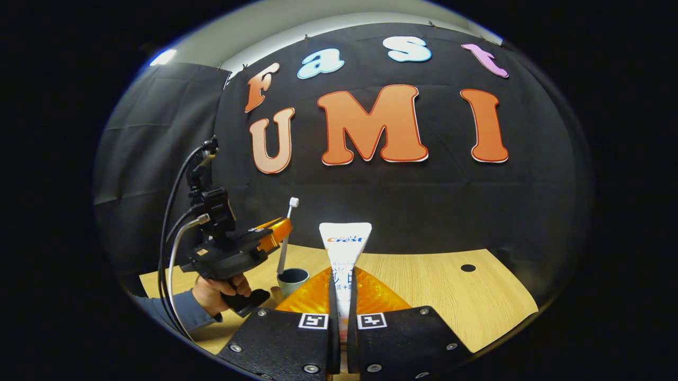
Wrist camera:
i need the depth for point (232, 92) The camera is 73.0 centimetres from point (232, 92).
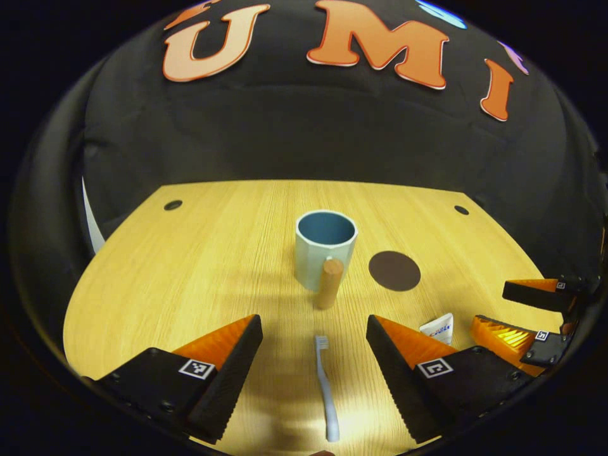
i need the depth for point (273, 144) The camera is 50.6 centimetres from point (273, 144).
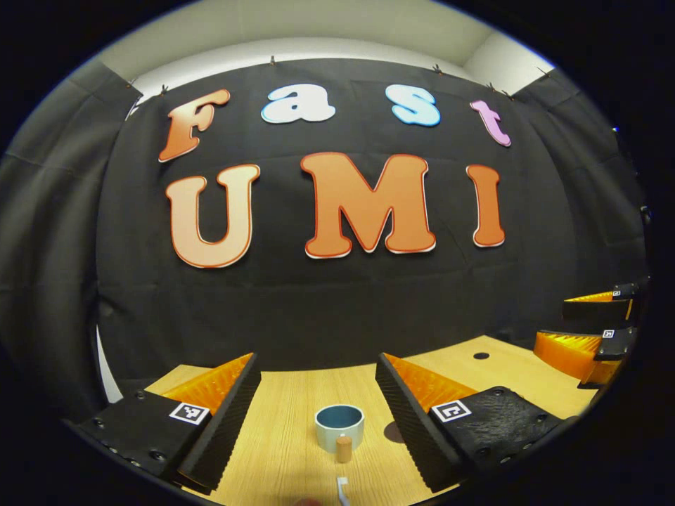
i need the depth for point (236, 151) The camera is 56.4 centimetres from point (236, 151).
